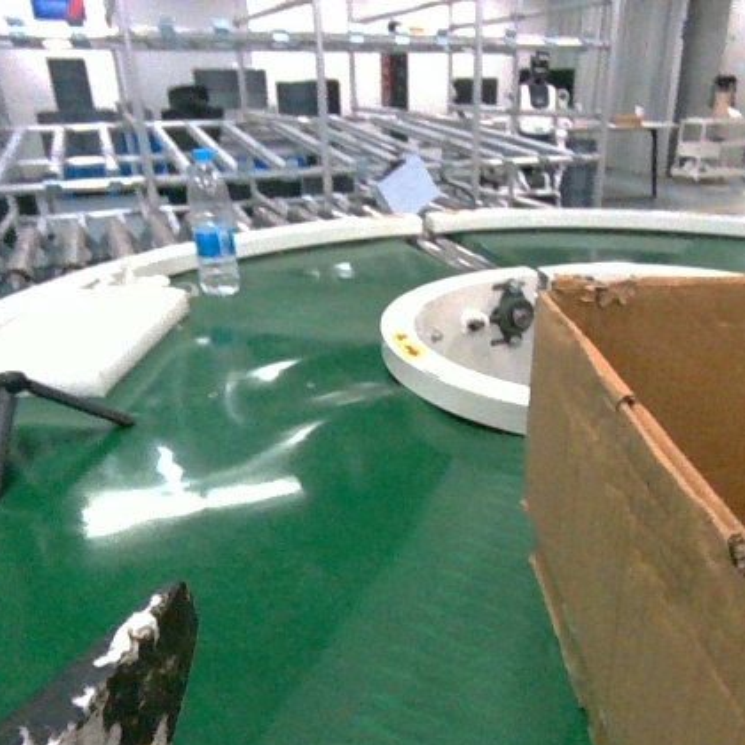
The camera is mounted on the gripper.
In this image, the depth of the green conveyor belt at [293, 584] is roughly 507 mm.
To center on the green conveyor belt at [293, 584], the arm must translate left.
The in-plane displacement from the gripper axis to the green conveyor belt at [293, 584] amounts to 106 mm left and 274 mm down.
